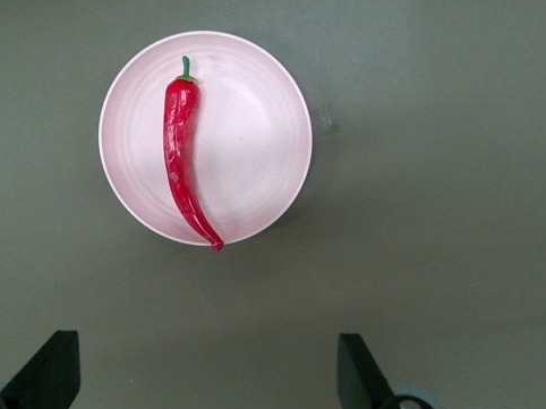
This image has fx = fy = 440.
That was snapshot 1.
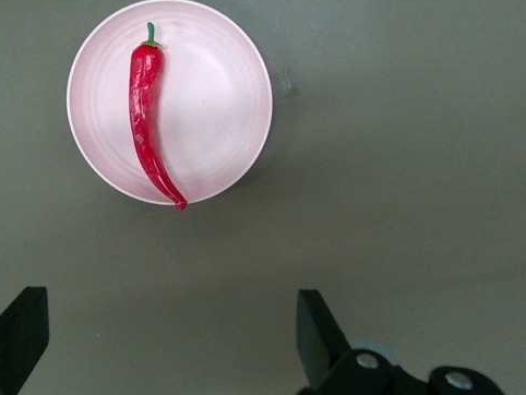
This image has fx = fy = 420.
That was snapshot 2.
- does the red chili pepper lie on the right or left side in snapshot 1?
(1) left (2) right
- 1
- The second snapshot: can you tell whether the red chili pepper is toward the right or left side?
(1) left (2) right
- 1
